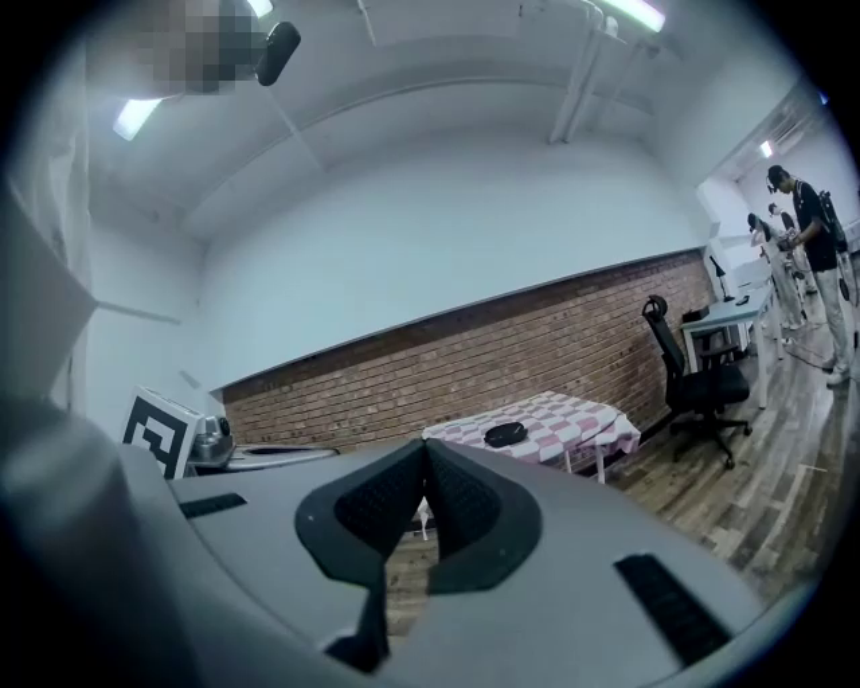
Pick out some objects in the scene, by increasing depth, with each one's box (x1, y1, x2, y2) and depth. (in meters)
1. pink checkered tablecloth: [422, 392, 640, 464]; 0.710 m
2. black pouch: [484, 422, 528, 449]; 0.739 m

